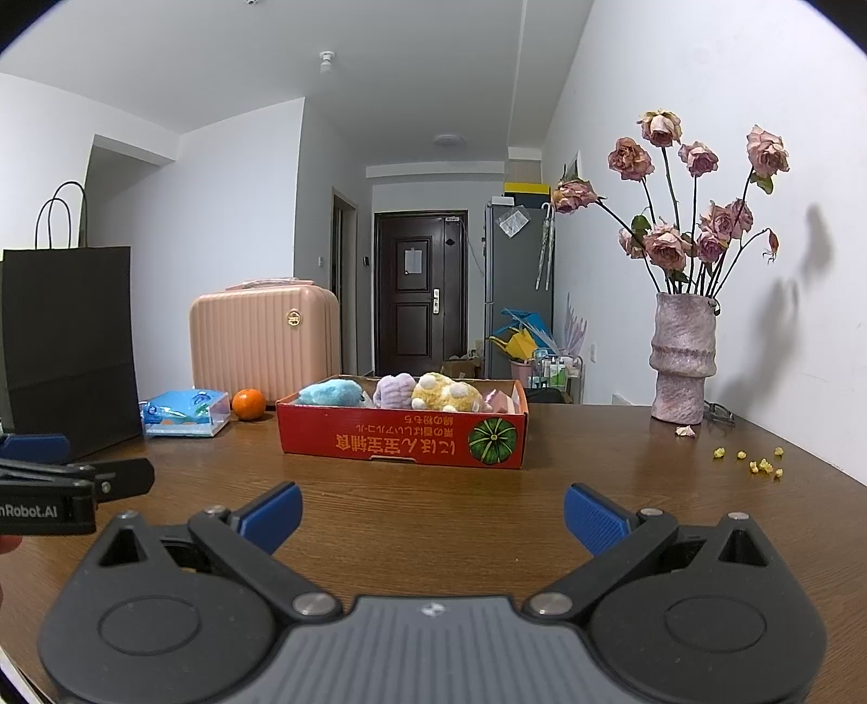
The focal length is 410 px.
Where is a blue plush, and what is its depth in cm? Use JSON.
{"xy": [332, 392], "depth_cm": 54.3}
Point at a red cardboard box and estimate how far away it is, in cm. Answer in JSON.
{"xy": [401, 436], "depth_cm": 49.7}
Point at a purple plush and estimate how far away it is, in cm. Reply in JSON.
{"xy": [395, 390], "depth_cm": 56.0}
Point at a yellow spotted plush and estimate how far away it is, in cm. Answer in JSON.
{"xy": [445, 392], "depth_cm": 51.3}
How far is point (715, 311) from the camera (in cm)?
59.6
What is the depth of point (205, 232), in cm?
281.3
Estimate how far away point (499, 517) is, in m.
0.375
